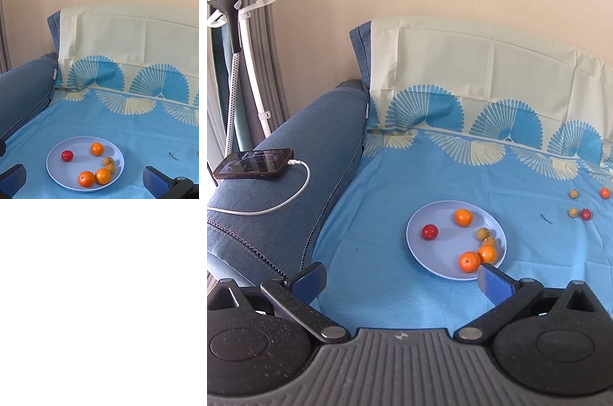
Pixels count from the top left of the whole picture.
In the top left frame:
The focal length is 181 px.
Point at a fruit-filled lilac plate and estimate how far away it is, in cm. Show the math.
Position in the image: (58, 167)
Opposite edges: (45, 164), (124, 164)
Size in the image = 124 - 45 = 79 px
True size ~ 19.3 cm
Distance from the camera = focal length * true size / size in the image = 181 * 19.3 / 79 = 44.2 cm
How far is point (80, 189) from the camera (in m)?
0.387
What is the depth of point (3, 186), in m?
0.091
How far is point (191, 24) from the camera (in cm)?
56.6
